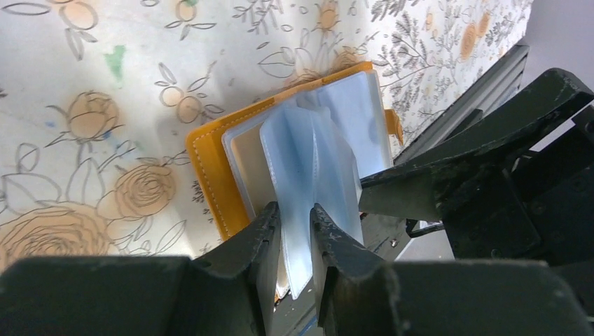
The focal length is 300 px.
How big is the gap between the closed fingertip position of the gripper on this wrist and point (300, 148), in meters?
0.031

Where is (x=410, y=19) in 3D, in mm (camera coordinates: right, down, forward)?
(91, -124, 243)

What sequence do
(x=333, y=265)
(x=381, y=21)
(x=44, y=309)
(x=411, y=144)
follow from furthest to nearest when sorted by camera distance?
(x=411, y=144), (x=381, y=21), (x=333, y=265), (x=44, y=309)

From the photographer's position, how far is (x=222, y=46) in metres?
0.143

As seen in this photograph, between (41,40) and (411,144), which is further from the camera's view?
(411,144)

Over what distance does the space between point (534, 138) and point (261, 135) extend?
125 millimetres

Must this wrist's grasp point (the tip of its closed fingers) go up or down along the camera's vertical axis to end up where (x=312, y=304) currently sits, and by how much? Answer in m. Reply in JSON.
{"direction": "down", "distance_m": 0.104}

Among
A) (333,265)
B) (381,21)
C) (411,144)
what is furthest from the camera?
(411,144)

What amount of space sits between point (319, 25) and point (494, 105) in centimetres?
42.2

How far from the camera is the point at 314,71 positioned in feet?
0.618

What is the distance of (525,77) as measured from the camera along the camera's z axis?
1.809 feet

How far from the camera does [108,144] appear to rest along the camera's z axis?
12.2cm

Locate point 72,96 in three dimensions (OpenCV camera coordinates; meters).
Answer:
(-0.083, -0.027, 0.109)

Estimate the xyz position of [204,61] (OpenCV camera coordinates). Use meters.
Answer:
(-0.043, -0.051, 0.139)

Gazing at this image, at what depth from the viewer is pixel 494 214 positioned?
0.157 m

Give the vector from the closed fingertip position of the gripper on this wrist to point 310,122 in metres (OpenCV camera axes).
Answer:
(0.009, -0.044, 0.009)

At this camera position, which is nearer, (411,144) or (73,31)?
(73,31)

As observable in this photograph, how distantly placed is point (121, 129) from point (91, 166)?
0.019 m

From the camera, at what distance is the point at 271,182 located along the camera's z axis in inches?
5.88

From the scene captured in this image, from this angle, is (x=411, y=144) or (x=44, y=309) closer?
(x=44, y=309)

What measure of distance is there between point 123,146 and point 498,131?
169 mm

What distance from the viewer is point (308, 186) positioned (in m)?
0.153

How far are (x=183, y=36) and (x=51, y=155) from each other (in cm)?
7.0

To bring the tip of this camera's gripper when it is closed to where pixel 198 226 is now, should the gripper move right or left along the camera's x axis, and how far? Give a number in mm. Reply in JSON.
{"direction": "left", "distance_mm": 53}

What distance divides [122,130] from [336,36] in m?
0.138

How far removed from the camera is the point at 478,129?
14.8 centimetres

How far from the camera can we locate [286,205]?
0.144 meters
